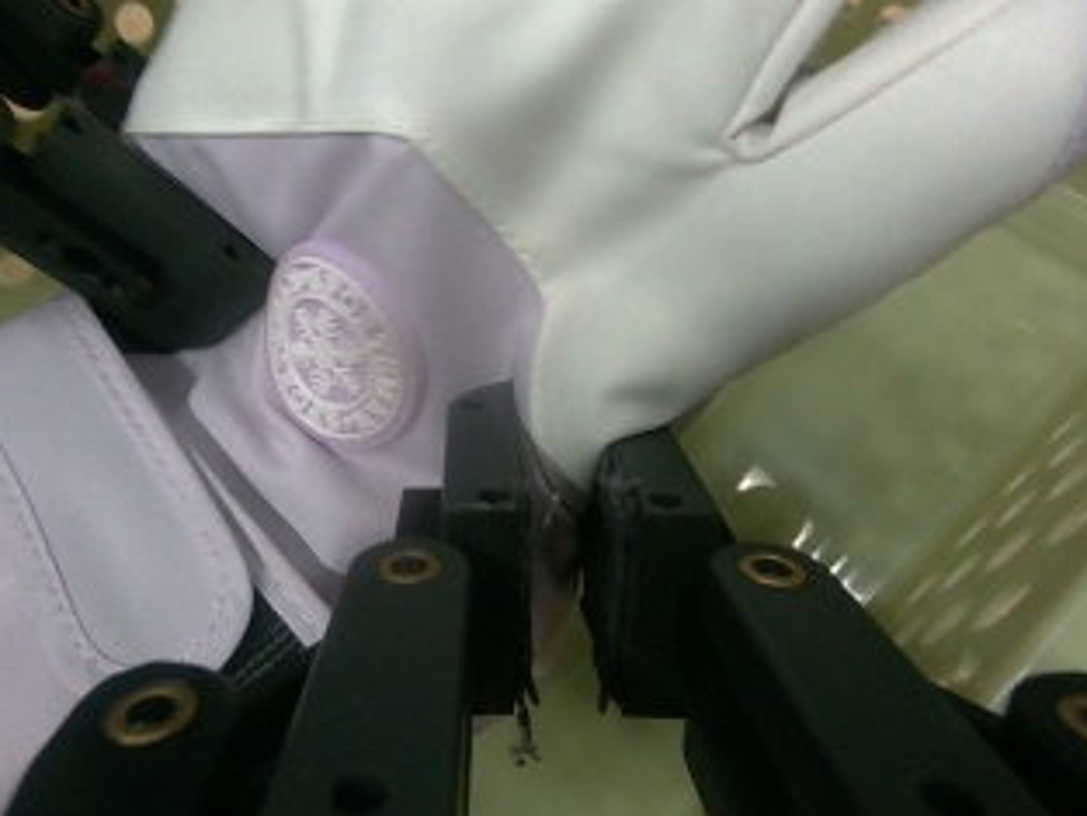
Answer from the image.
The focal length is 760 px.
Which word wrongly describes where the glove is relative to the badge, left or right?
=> left
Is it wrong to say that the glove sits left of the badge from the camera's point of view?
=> yes
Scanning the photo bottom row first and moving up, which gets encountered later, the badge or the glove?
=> the glove
